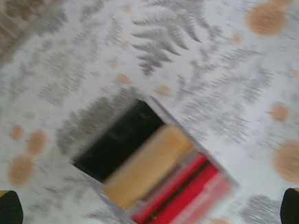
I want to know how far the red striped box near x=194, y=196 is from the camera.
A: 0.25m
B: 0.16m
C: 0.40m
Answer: A
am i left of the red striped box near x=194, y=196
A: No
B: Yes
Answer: B
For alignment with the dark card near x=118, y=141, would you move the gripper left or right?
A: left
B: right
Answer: A
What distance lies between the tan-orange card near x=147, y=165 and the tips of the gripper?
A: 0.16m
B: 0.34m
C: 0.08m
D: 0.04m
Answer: A
